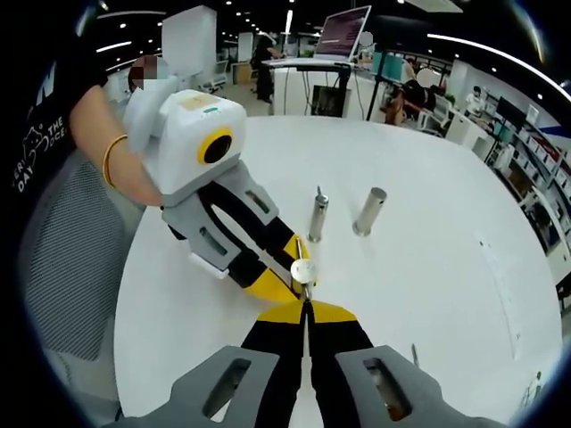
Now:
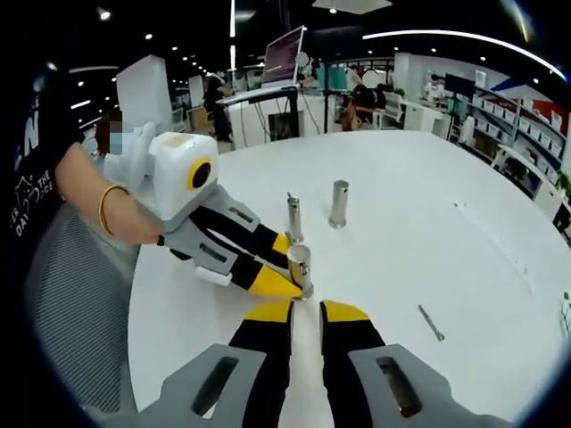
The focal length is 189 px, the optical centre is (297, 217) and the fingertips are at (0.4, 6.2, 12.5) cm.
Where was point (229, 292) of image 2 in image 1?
[226, 284]
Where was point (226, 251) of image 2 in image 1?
[229, 242]
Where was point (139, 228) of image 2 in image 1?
[141, 191]
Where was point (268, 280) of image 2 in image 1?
[267, 284]
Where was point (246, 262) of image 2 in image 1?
[249, 260]
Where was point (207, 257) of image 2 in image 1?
[205, 245]
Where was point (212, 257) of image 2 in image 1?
[211, 246]
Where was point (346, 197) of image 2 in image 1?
[379, 208]
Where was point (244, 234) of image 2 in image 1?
[256, 226]
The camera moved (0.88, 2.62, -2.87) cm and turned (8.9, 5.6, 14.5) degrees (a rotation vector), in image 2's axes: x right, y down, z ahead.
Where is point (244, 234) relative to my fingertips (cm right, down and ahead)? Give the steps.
In image 1: (256, 226)
Lens distortion: small
Corrected for the turn = (256, 226) rotated by (-8.9, -5.6, -14.5) degrees = (243, 269)
Shift in y = 269 - 234 = 35 px
Pixels from centre = 269 - 217 = 52 px
Depth = (focal length * move down - pixels from centre * move ahead) / shift = (189 * 2.62 - 52 * (-2.87)) / 35 = (495.18 - (-149.24)) / 35 = 644.42 / 35 = 18.4 cm
Right of the camera = (x - centre x) * depth / focal length = (244 - 297) * 18.4 / 189 = -5.2 cm
Down from the camera = (y - centre y) * depth / focal length = (234 - 217) * 18.4 / 189 = 1.7 cm
From the fingertips = (right, down, depth) - fingertips = (-5.2, 1.7, 18.4) - (0.4, 6.2, 12.5) = (-5.6, -4.5, 5.9) cm
Between the fingers? no
